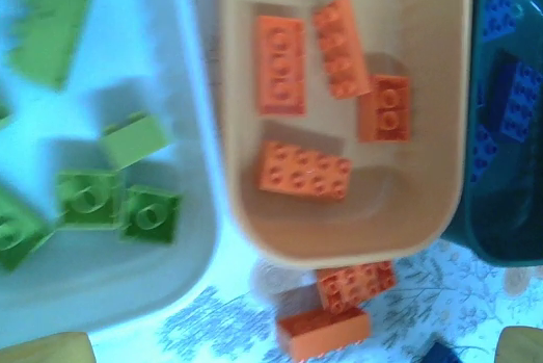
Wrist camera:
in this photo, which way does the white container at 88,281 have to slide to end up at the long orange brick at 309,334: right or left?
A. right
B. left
A
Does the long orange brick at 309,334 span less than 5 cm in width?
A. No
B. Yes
B
